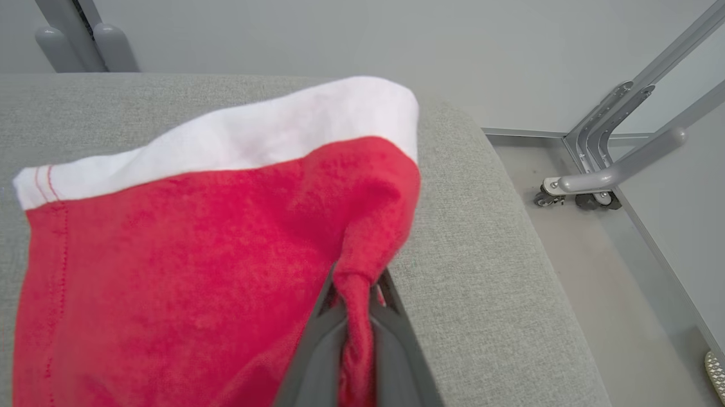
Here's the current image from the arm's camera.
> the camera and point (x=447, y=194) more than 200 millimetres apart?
Yes.
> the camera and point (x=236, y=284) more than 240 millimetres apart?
No.
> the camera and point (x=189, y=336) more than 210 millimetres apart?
No.
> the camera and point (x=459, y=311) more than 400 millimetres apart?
No.
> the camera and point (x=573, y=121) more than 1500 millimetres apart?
No.
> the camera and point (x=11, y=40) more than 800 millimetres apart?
No.
